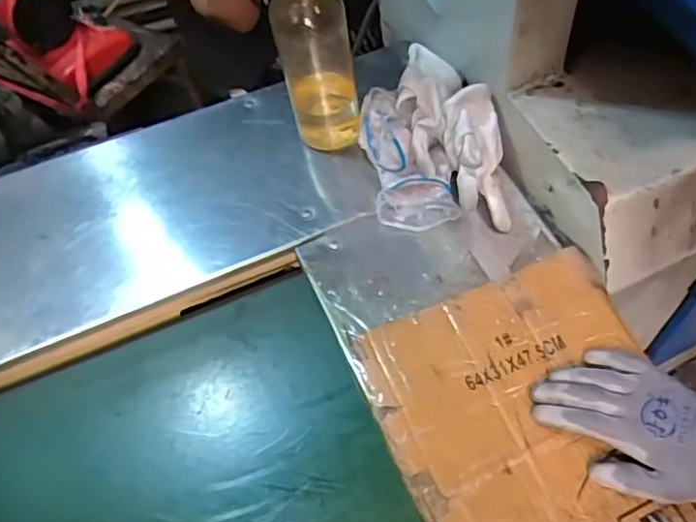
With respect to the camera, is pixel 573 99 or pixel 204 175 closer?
pixel 573 99

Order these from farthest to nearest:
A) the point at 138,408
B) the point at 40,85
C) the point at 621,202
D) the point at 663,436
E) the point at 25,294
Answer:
the point at 40,85, the point at 25,294, the point at 138,408, the point at 621,202, the point at 663,436

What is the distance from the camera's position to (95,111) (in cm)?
157.7

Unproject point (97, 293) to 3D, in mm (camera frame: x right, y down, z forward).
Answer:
(-249, 35, 655)

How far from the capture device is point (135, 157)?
28.26 inches

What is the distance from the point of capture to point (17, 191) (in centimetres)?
71.9

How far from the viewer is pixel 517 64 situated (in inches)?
23.23

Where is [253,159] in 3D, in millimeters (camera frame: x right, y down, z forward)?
(-101, -112, 699)

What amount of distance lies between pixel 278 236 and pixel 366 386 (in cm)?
19.6

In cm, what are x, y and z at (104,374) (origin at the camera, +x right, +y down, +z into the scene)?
(-22.8, 10.9, 61.0)

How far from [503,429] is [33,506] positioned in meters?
0.41

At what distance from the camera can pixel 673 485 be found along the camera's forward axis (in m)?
0.42

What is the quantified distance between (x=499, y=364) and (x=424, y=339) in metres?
0.07

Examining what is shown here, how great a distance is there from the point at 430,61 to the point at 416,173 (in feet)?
0.41

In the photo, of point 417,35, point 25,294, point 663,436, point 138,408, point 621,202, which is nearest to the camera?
point 663,436

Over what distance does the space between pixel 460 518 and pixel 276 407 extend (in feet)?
0.67

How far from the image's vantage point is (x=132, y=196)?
0.70m

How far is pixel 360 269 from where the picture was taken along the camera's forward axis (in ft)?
1.97

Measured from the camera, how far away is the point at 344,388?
575mm

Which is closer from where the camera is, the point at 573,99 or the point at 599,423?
the point at 599,423

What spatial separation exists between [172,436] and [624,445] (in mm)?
399

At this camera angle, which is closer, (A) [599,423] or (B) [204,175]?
(A) [599,423]

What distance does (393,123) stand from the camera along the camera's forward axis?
2.025ft
